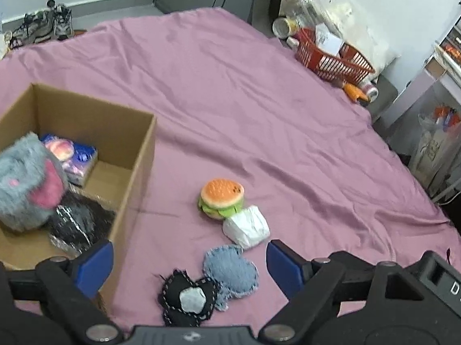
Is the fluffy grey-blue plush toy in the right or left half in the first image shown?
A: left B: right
A
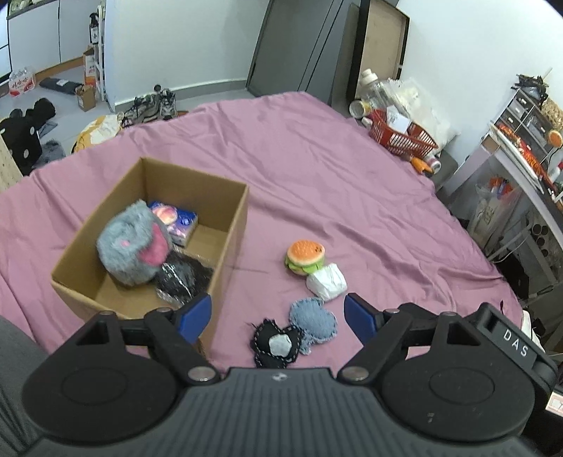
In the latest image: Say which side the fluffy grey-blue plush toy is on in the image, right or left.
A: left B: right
A
